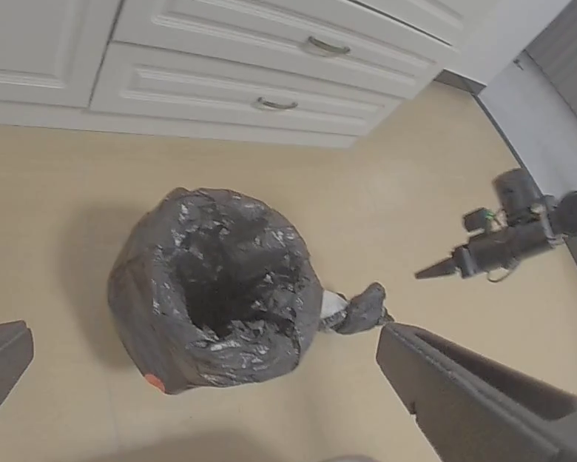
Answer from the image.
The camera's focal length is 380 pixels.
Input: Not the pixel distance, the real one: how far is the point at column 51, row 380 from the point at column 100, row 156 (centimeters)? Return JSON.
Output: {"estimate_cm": 43.1}
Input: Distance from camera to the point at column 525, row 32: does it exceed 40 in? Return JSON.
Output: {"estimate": true}
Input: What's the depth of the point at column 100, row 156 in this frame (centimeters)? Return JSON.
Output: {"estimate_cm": 69.6}
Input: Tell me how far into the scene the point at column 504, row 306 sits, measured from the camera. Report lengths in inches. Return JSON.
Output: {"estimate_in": 52.0}
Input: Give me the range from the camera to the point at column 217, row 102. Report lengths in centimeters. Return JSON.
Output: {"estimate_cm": 75.5}
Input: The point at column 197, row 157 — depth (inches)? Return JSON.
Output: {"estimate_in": 33.1}
